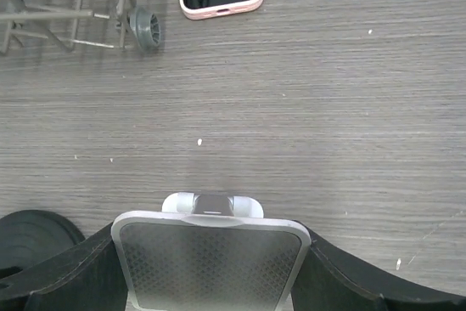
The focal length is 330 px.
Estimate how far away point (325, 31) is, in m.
0.286
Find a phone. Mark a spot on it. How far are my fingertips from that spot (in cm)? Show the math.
Where the fingertips would meet: at (209, 232), depth ≈ 14.9 cm
Phone: at (200, 2), depth ≈ 29.5 cm
Ahead = object depth − fingertip depth = 29.5 − 14.9 = 14.6 cm
Right of the fingertips ≈ -1.1 cm
Down from the fingertips ≈ -18.7 cm
Straight-line distance = √(ahead² + right² + down²) = √(14.6² + (-1.1)² + (-18.7)²) = 23.7 cm
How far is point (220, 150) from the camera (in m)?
0.282
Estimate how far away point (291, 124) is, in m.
0.278
